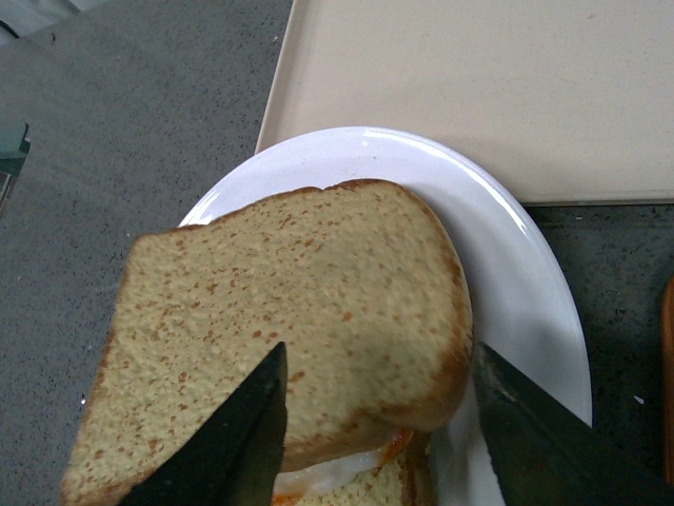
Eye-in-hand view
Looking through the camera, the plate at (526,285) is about 5.4 inches away.
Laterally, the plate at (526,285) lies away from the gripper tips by 2.1 inches right.
